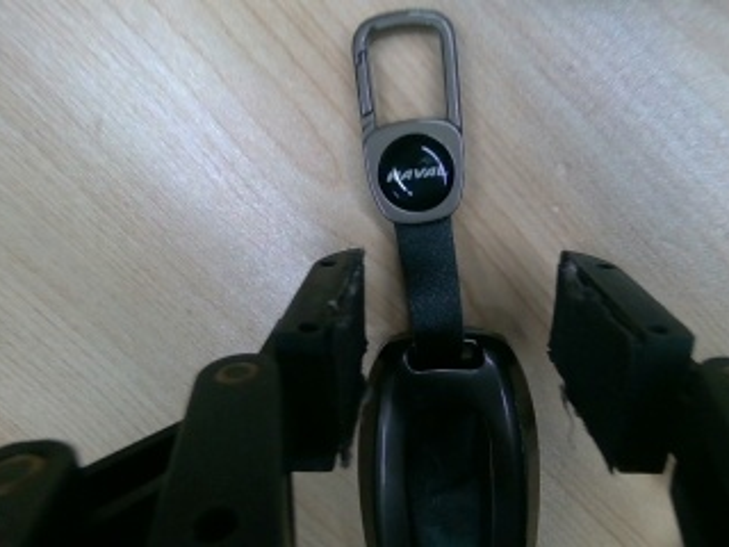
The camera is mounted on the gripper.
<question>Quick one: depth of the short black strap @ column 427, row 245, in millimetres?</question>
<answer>The camera is 90 millimetres from the short black strap @ column 427, row 245.</answer>
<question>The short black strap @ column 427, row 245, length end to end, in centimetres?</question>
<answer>I'd put the short black strap @ column 427, row 245 at 2.6 centimetres.</answer>
